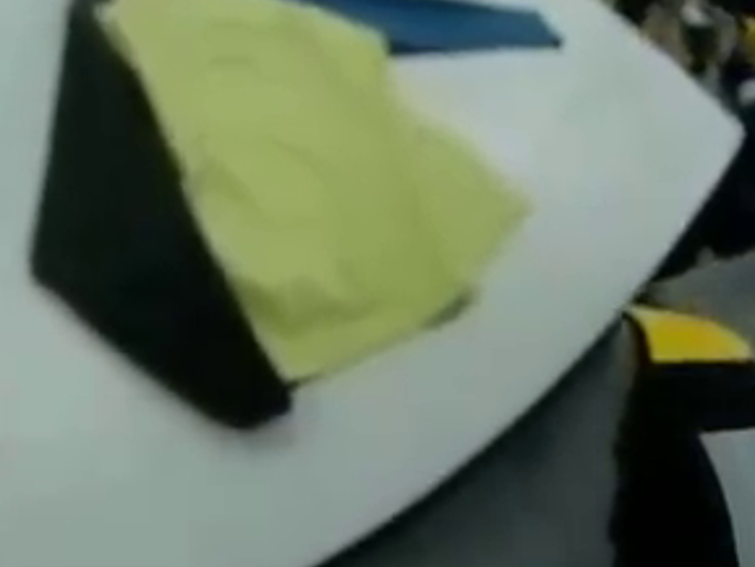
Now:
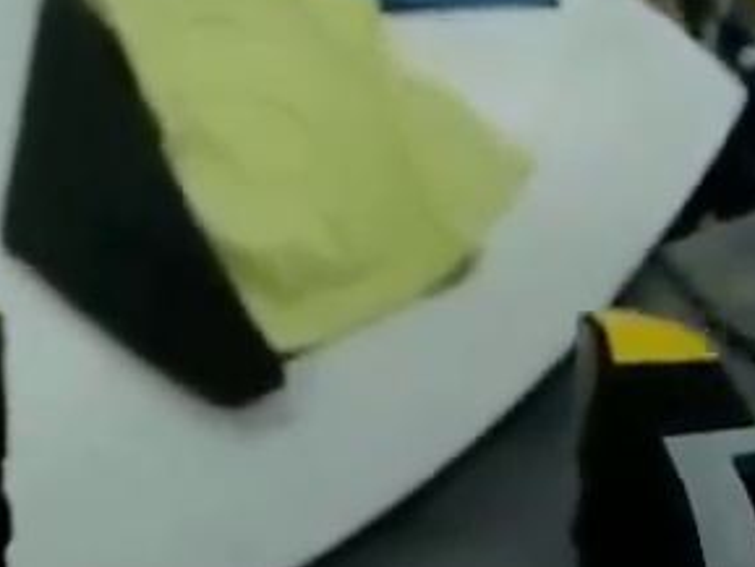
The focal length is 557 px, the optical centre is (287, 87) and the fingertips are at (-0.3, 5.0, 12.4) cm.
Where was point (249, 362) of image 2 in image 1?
[258, 388]
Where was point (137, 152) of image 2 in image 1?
[158, 191]
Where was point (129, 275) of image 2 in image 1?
[151, 307]
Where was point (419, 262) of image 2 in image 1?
[420, 299]
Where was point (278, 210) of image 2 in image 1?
[292, 249]
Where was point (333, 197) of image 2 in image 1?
[343, 238]
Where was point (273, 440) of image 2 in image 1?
[278, 460]
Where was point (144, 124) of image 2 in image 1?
[165, 163]
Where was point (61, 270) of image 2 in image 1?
[87, 300]
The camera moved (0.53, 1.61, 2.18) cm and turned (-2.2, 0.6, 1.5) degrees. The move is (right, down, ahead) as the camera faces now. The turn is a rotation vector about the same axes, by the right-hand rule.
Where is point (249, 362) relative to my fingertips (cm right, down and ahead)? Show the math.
In image 1: (258, 388)
Lens distortion: too large to triangulate
Estimated depth: about 22.4 cm
Right of the camera: about -1.7 cm
Down from the camera: about 12.1 cm
Offset = (right, down, depth) - fingertips = (-1.7, 12.1, 22.4) - (-0.3, 5.0, 12.4) = (-1.4, 7.1, 10.0) cm
Between the fingers? no
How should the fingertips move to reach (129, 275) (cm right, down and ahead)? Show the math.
In image 1: (151, 307)
Lens distortion: noticeable, but triangulation still works here
Without the rotation = (151, 307) rotated by (2.2, -0.6, -1.5) degrees = (152, 287)
Parallax in x = 152 - 129 = 23 px
Pixels from centre = 152 - 287 = -135 px
Depth = (focal length * move right - pixels from centre * move ahead) / parallax = (557 * 0.53 - (-135) * 2.18) / 23 = (295.21 - (-294.3)) / 23 = 589.51 / 23 = 25.6 cm
Right of the camera: about -7.8 cm
Down from the camera: about 9.3 cm
Offset = (right, down, depth) - fingertips = (-7.8, 9.3, 25.6) - (-0.3, 5.0, 12.4) = (-7.5, 4.3, 13.2) cm
Between the fingers? no
